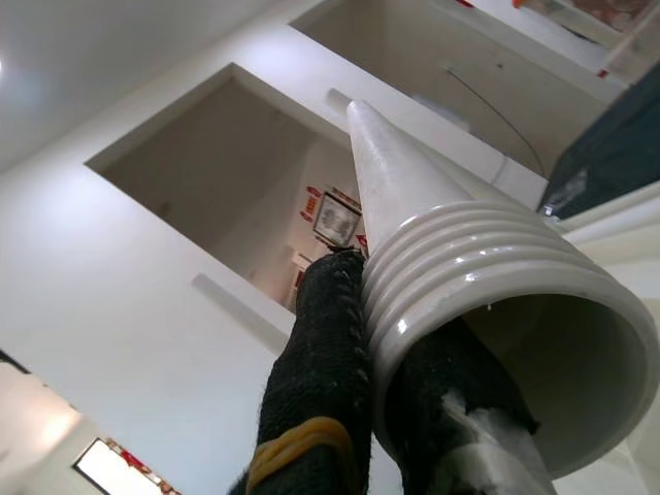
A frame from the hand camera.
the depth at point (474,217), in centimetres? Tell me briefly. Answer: Measured from the camera, point (474,217) is 7cm away.
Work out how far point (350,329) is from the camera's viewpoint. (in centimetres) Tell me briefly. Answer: Point (350,329) is at a depth of 6cm.
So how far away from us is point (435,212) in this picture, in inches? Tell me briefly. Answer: Looking through the camera, point (435,212) is about 3in away.
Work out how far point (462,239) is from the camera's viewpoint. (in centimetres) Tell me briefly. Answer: Seen from the camera, point (462,239) lies at a depth of 7cm.
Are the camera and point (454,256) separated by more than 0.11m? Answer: no
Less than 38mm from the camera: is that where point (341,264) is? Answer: no
